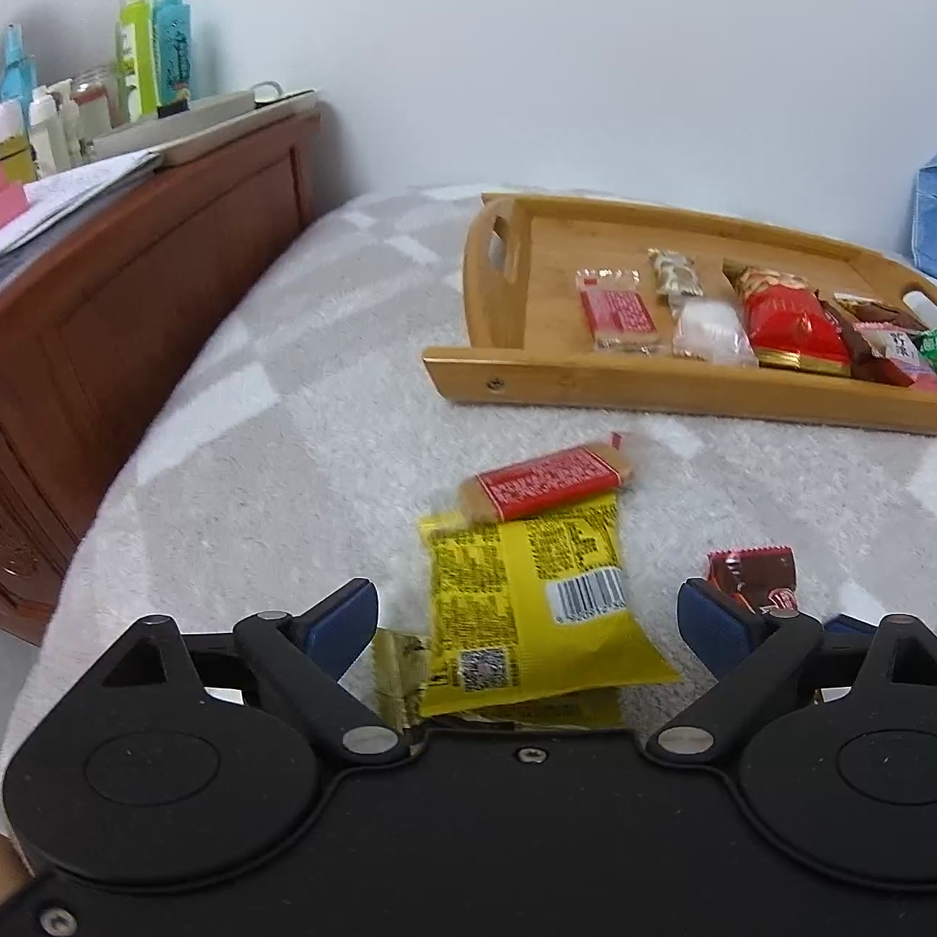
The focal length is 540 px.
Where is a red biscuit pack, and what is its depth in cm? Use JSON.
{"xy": [617, 318], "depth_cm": 28.0}
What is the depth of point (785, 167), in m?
0.571
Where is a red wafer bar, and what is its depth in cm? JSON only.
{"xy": [548, 483], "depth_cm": 20.2}
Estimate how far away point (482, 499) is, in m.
0.198
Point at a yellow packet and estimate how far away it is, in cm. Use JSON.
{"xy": [534, 606], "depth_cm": 15.6}
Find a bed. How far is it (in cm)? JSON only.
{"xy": [260, 433], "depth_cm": 24.6}
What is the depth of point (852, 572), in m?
0.191
